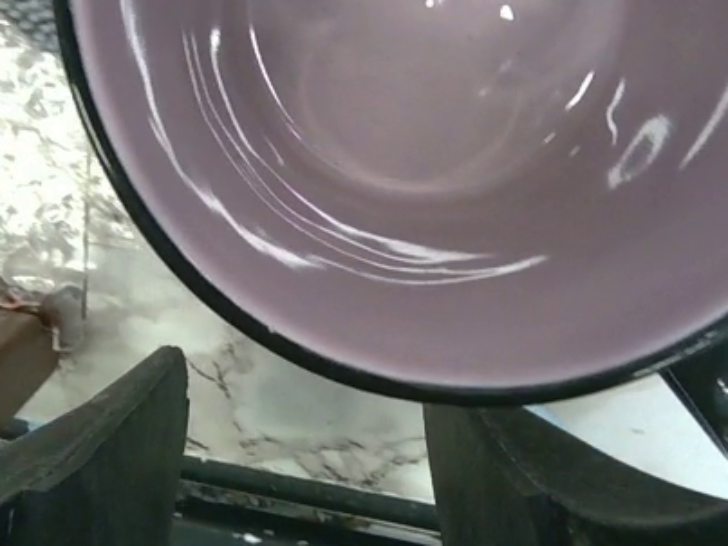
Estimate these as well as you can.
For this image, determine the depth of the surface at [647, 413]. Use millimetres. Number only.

185

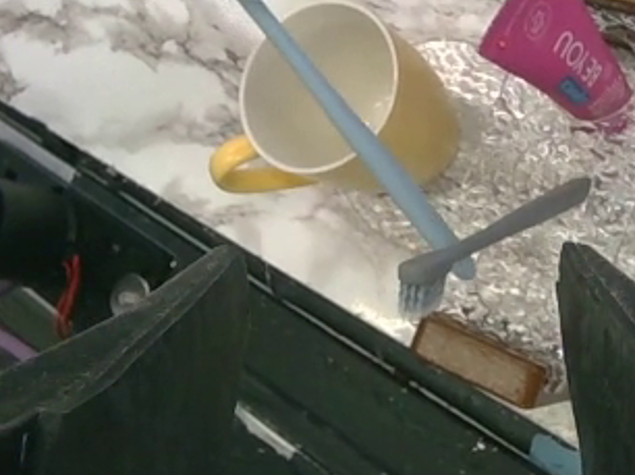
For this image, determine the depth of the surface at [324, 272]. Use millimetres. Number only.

468

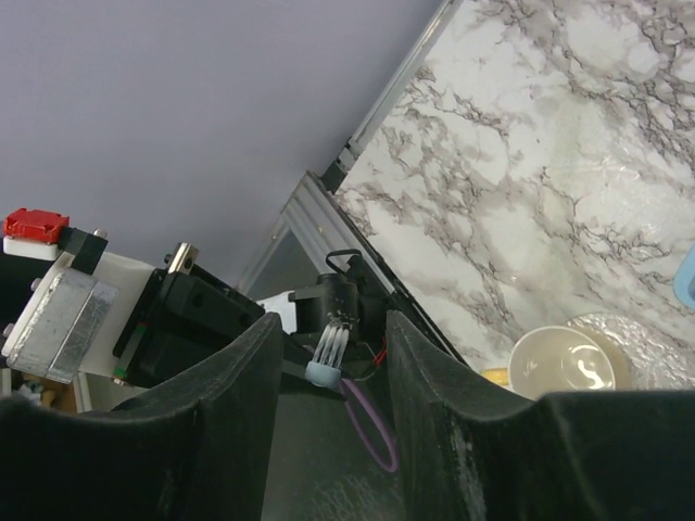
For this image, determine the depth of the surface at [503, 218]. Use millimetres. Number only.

490

